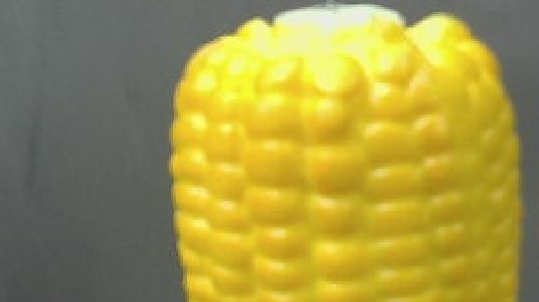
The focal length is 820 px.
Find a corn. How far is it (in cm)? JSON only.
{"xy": [345, 157], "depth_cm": 9.0}
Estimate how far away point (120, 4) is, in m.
0.255
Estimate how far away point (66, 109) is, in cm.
26.0
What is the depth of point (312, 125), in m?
0.090
